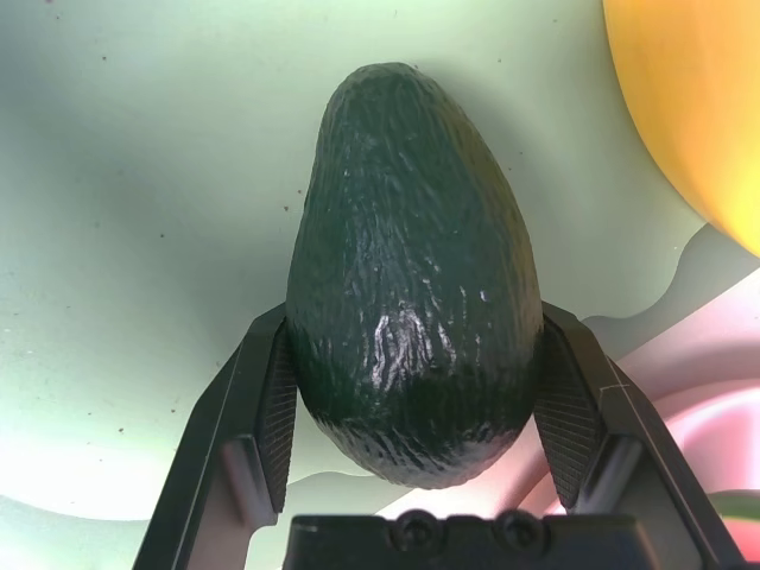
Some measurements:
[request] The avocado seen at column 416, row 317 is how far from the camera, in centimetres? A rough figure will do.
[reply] Looks like 9 cm.
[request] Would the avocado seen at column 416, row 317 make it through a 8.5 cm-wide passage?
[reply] Yes
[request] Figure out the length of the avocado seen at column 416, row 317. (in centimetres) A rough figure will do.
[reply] I'd say 9 cm.
